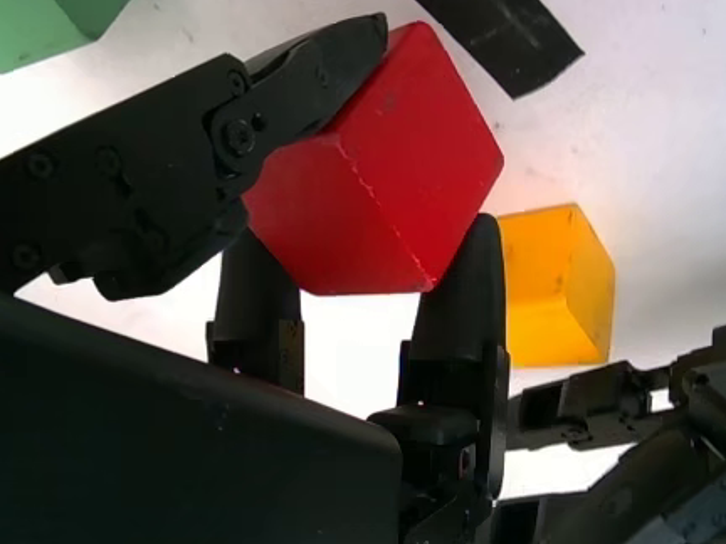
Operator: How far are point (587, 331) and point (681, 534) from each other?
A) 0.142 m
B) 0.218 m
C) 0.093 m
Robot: C
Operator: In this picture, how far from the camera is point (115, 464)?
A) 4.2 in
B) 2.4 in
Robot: B
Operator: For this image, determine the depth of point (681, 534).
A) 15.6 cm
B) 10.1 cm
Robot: A
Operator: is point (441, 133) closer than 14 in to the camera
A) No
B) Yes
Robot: B
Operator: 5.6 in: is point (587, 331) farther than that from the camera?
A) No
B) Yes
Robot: B
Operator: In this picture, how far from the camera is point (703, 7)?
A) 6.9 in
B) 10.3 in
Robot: A
